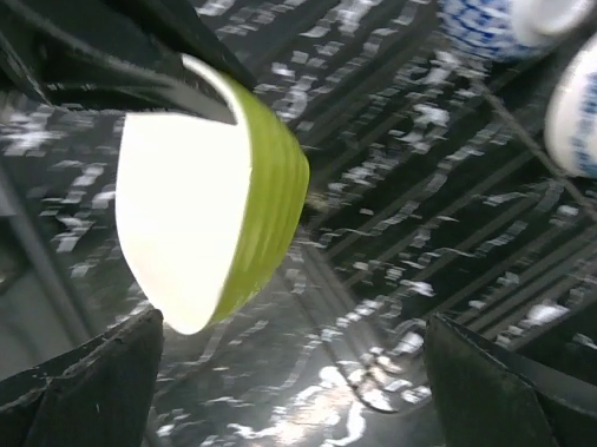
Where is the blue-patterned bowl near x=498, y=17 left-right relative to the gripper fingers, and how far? Right 14.3 cm
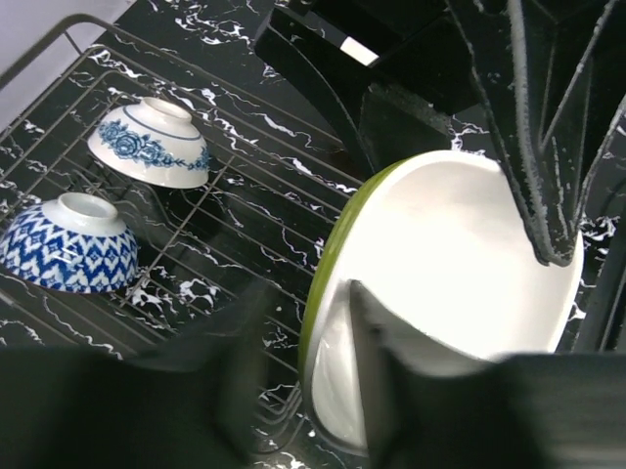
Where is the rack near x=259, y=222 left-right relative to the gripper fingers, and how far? Left 6.2 cm
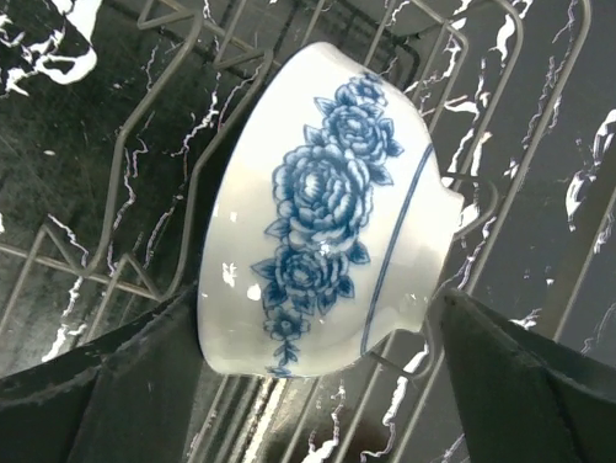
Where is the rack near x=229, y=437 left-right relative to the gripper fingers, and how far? Left 4.8 cm
